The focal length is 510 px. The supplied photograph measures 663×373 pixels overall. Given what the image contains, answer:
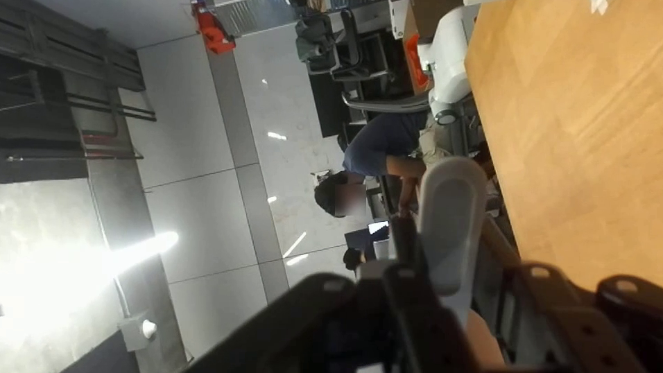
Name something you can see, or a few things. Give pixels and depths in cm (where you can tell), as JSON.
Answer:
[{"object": "white machine", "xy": [453, 62]}, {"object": "table", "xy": [651, 135], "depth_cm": 33.5}, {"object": "person", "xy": [384, 145], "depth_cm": 275.9}, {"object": "glowing ceiling light", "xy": [148, 249], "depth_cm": 549.1}]

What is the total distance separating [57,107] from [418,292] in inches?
207.20

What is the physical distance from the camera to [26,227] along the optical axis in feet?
13.921

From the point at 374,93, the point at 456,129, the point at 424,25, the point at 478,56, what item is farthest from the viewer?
the point at 374,93

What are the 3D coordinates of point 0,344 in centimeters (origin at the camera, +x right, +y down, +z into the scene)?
(-244.0, 116.7, 382.7)

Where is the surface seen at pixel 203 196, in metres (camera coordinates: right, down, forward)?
(-1.339, 0.107, 5.390)

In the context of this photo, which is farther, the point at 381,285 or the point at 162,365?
the point at 162,365

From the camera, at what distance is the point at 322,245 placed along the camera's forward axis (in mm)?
5188

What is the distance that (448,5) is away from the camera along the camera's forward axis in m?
3.436

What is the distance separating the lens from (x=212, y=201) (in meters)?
5.369

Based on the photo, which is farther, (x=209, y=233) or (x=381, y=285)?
(x=209, y=233)

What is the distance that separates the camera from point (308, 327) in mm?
105

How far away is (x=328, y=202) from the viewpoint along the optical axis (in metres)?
3.039

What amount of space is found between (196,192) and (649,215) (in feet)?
17.408

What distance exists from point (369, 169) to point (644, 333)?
2631 millimetres

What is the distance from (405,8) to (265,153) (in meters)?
2.070

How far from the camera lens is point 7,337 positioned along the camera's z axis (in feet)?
12.750

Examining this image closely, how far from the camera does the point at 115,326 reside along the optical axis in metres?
5.018
